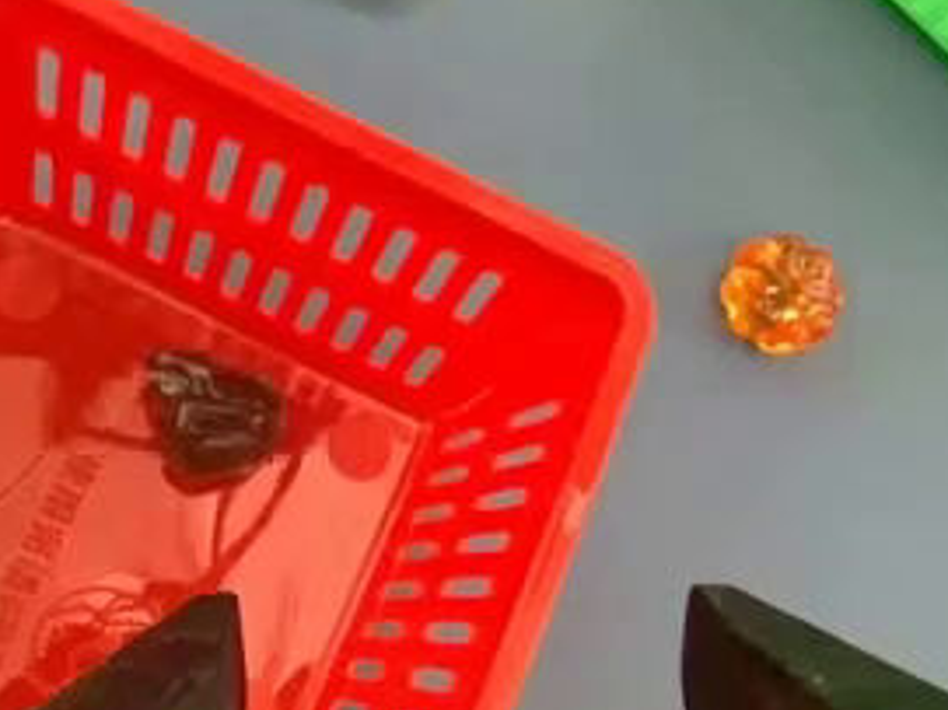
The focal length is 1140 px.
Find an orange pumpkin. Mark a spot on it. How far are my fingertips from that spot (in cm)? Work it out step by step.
Where the fingertips would meet: at (461, 655), depth ≈ 10.9 cm
Orange pumpkin: at (774, 292), depth ≈ 22.2 cm
Ahead = object depth - fingertip depth = 22.2 - 10.9 = 11.3 cm
Right of the fingertips ≈ 7.3 cm
Down from the fingertips ≈ -5.2 cm
Total distance = √(ahead² + right² + down²) = √(11.3² + 7.3² + (-5.2)²) = 14.4 cm
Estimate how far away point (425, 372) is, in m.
0.191
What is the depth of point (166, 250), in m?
0.189
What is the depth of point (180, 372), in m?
0.190
